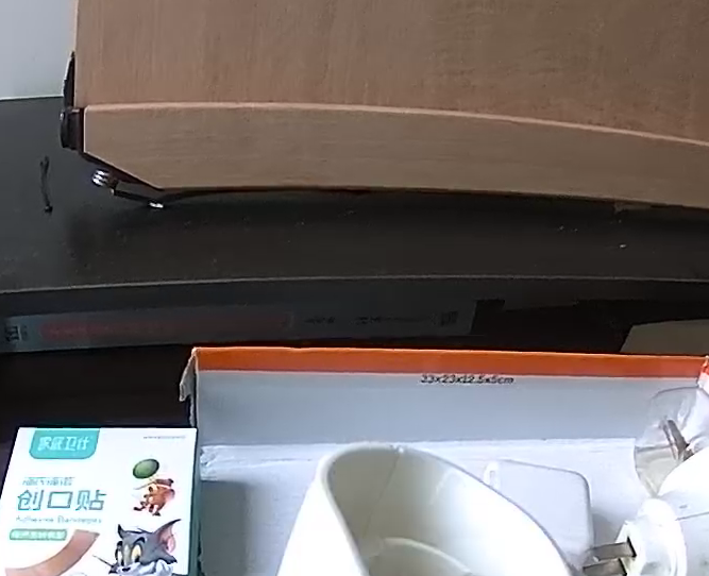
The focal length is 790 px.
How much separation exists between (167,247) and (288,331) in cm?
7.2

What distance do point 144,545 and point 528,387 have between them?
17.1 centimetres

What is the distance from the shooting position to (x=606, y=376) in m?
0.328

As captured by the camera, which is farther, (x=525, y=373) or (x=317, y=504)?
(x=525, y=373)

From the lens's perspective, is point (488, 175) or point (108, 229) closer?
point (108, 229)

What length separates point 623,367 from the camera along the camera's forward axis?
1.076 feet

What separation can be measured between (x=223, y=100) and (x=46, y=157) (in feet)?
0.307

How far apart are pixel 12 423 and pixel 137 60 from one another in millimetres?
160

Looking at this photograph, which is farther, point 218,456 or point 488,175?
point 488,175

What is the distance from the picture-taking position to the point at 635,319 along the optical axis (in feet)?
1.261

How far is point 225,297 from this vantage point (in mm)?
295

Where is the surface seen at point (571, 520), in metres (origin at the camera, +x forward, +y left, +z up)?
(0.269, -0.078, -0.083)

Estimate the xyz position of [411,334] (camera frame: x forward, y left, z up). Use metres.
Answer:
(0.385, -0.028, -0.022)

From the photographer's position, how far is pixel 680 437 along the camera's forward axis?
1.049ft

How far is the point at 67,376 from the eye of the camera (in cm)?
34.3

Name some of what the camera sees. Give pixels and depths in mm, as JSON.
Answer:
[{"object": "tray", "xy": [455, 367], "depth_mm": 316}]

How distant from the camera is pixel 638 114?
37.6 cm

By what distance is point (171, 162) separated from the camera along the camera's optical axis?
31.7cm
